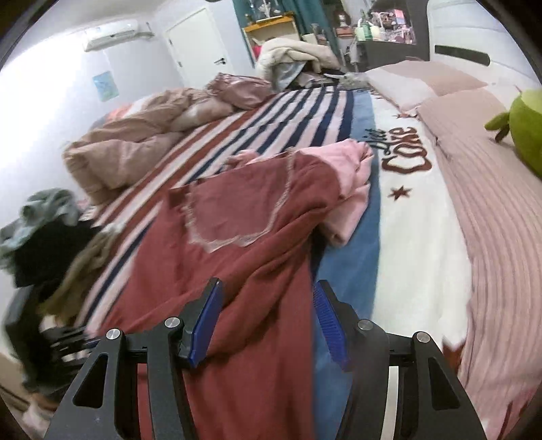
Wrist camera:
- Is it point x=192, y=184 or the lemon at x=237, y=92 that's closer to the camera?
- I can't see the lemon here.
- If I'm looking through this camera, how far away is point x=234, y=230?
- Roughly 11.4 inches.
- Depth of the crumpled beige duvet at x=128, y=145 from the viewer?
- It's 23.4 inches away.
